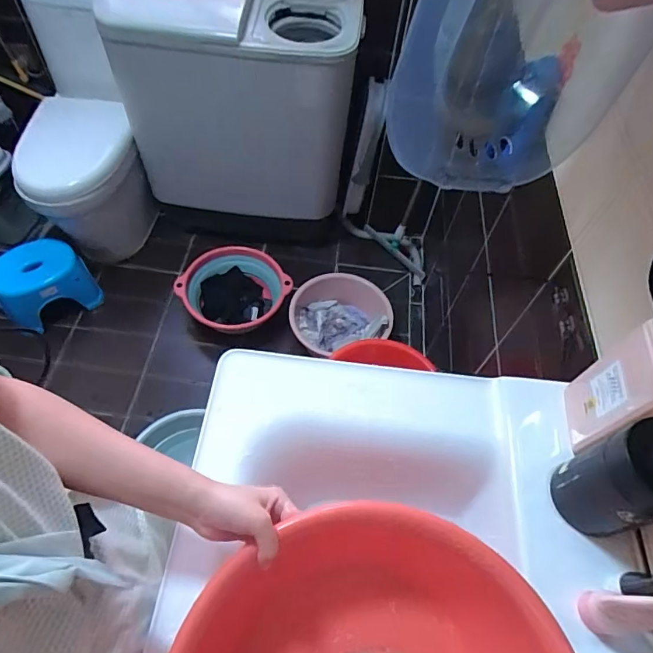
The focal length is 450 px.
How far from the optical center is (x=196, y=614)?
0.390 m

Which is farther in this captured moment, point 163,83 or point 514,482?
point 163,83

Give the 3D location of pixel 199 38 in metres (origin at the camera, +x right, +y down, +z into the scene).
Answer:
(-0.352, -0.793, 1.246)

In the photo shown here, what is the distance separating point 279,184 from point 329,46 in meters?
0.625

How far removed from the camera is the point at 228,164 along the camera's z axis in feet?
5.637

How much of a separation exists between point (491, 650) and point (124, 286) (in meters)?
1.699

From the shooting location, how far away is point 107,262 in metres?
1.877

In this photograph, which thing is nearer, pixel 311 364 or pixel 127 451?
pixel 127 451

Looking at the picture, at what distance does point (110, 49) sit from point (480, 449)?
1.529m

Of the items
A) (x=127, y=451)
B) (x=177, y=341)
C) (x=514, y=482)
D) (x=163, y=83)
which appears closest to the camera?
(x=127, y=451)

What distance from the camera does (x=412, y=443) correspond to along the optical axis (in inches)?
22.75

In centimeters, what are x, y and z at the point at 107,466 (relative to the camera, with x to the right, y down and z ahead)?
(-19.8, 12.7, 39.3)

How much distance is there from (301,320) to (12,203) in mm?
1239

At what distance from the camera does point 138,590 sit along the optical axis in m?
0.444

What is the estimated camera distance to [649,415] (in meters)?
0.427

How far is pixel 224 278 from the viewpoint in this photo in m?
1.757

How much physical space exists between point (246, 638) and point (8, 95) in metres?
2.306

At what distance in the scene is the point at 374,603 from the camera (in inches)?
19.81

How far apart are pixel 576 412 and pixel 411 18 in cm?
115.8

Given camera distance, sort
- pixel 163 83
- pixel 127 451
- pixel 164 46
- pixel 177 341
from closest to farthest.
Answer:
pixel 127 451
pixel 164 46
pixel 163 83
pixel 177 341

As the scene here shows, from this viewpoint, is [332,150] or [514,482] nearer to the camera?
[514,482]

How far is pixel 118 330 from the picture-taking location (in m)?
1.650

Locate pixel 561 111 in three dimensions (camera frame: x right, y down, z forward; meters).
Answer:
(0.397, -0.365, 0.794)
